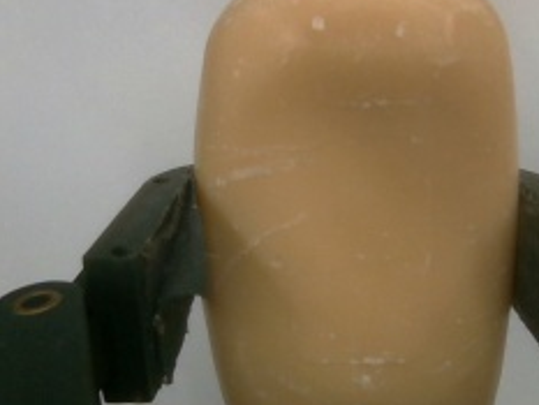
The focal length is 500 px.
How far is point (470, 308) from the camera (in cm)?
7.9
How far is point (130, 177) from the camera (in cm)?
17.2
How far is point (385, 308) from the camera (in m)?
0.076
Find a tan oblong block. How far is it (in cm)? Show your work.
Location: (355, 160)
Endpoints: (200, 196), (514, 196)
Size in the image = 514 - 200 = 314 px
Physical size ≈ 5.1 cm
Distance = focal length * physical size / size in the image = 500 * 5.1 / 314 = 8.1 cm
